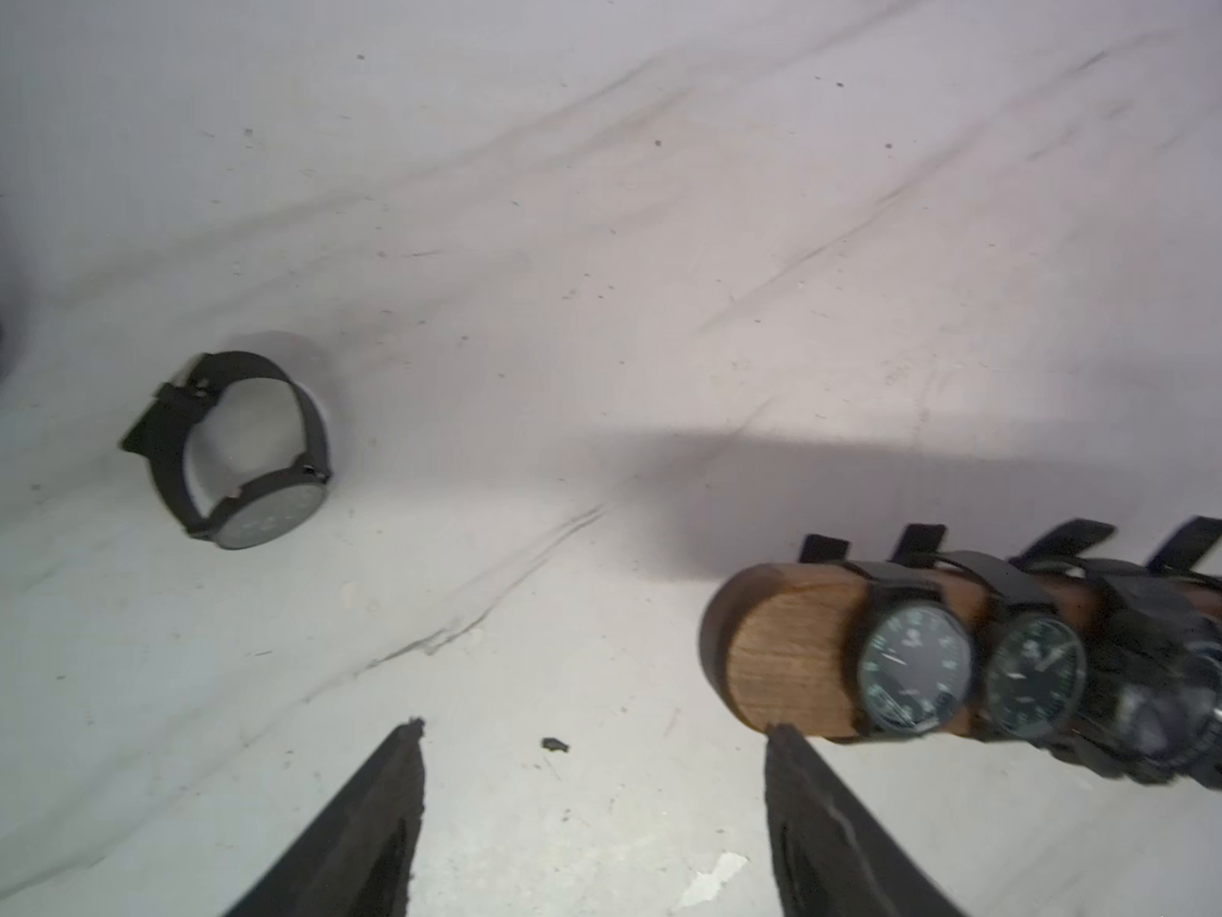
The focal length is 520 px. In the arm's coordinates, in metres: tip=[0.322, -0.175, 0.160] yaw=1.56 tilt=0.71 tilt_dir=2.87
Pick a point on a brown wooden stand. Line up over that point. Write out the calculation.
Brown wooden stand: at (786, 609)
Going straight down, the gripper lands at: (533, 652)
Offset right in the picture ~ 0.068 m
Offset up in the picture ~ 0.021 m
Picture right, in the arm's axes = (cos(yaw), sin(yaw)) = (cos(1.56), sin(1.56)) = (0.011, 1.000)
Picture up, in the arm's axes = (-sin(yaw), cos(yaw)) = (-1.000, 0.011)
Move = offset right * picture right + offset up * picture up = 0.068 * (0.011, 1.000) + 0.021 * (-1.000, 0.011) = (-0.020, 0.068) m
New position = tip + move = (0.322, -0.175) + (-0.020, 0.068) = (0.302, -0.107) m
Length of the move = sqrt((-0.020)**2 + 0.068**2) = 0.071 m
Lined up before the move (within 0.02 m)? 0.071 >= 0.02, so no
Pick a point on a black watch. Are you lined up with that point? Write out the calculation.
Black watch: at (910, 658)
Going straight down, the gripper lands at: (533, 652)
Offset right in the picture ~ 0.106 m
Offset up in the picture ~ 0.007 m
Picture right, in the arm's axes = (cos(yaw), sin(yaw)) = (cos(1.56), sin(1.56)) = (0.011, 1.000)
Picture up, in the arm's axes = (-sin(yaw), cos(yaw)) = (-1.000, 0.011)
Move = offset right * picture right + offset up * picture up = 0.106 * (0.011, 1.000) + 0.007 * (-1.000, 0.011) = (-0.006, 0.106) m
New position = tip + move = (0.322, -0.175) + (-0.006, 0.106) = (0.316, -0.069) m
Length of the move = sqrt((-0.006)**2 + 0.106**2) = 0.106 m
Lined up (within 0.02 m)? 0.106 >= 0.02, so no
